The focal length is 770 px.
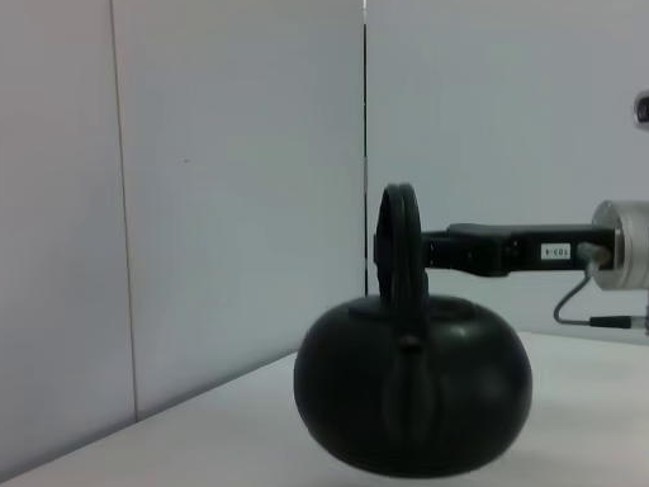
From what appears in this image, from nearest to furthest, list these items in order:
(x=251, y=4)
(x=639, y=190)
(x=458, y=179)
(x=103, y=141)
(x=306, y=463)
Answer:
(x=306, y=463)
(x=103, y=141)
(x=251, y=4)
(x=639, y=190)
(x=458, y=179)

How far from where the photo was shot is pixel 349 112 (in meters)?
0.918

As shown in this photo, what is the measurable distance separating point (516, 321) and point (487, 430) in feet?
1.858

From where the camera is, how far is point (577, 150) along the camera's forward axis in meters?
0.847

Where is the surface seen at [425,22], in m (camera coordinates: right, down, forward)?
(0.115, -0.254, 0.906)

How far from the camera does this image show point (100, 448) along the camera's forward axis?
0.574 m

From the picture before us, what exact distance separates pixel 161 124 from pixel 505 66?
41.2 cm

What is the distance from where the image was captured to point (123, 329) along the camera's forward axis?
24.64 inches

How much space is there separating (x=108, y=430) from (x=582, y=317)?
53.4cm

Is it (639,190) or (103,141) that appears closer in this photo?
(103,141)

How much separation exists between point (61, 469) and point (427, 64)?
0.606 meters

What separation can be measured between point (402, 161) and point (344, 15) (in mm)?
182

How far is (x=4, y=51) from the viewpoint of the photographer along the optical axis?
0.519 meters

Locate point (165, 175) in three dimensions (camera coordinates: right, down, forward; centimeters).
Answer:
(-13.6, -5.8, 65.8)

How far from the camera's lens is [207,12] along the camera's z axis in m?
0.692

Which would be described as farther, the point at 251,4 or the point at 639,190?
the point at 639,190

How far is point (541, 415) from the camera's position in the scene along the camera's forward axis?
2.048 ft

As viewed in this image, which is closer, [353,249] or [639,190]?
[639,190]

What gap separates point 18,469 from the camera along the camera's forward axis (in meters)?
0.546

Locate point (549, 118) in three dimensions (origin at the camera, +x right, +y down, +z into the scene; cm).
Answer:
(24.3, -13.5, 85.5)

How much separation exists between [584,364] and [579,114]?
26.7 cm

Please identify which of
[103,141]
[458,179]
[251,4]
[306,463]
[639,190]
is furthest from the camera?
[458,179]

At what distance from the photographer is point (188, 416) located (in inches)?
25.11
